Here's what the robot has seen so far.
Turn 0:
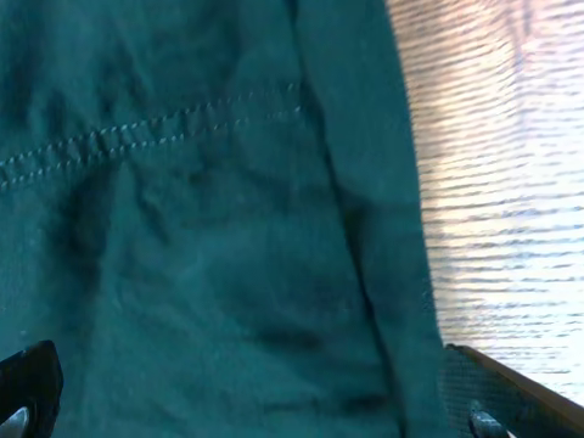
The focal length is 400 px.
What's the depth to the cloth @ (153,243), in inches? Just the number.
6.1

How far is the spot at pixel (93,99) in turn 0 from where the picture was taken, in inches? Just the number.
5.7

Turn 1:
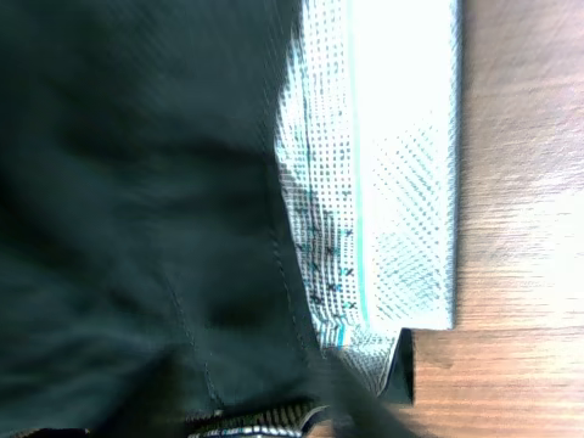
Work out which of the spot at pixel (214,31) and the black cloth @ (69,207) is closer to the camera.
spot at pixel (214,31)

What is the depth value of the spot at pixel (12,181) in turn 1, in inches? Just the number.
5.4

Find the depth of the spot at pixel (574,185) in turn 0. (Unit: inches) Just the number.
4.5

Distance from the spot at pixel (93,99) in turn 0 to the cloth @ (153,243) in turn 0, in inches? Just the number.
2.4

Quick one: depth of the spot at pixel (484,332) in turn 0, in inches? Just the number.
5.0

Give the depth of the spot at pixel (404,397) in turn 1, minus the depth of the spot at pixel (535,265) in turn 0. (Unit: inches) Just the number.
2.8

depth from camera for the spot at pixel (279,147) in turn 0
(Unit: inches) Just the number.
5.3

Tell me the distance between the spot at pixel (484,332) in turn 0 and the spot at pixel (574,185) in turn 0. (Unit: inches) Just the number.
2.0

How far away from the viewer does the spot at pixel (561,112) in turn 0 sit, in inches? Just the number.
4.3

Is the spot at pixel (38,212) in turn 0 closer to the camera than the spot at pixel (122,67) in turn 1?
No

